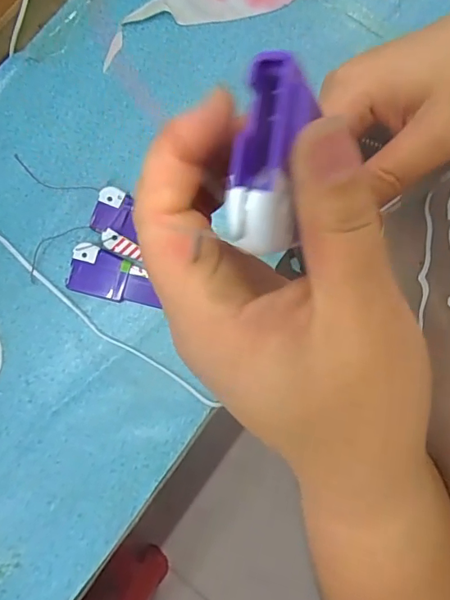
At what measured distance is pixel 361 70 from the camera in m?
0.19

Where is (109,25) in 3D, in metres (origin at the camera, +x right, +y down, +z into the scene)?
(-0.141, -0.337, 0.528)

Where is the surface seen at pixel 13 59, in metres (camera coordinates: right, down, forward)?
(-0.248, -0.287, 0.524)

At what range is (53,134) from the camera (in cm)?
53.8

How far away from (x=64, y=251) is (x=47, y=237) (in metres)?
0.03

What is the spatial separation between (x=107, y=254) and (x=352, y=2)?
0.42 metres

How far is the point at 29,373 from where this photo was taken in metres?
0.56

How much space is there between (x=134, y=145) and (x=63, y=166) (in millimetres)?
84

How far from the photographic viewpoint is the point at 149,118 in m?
0.54

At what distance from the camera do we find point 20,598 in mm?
573

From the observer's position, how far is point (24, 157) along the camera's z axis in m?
0.54

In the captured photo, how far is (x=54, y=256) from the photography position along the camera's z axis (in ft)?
1.78

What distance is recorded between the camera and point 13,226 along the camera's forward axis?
0.55 m

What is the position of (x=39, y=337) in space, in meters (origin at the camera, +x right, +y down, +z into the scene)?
(-0.201, 0.027, 0.557)

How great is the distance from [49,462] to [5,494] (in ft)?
0.17

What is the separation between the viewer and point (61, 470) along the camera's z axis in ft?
1.84
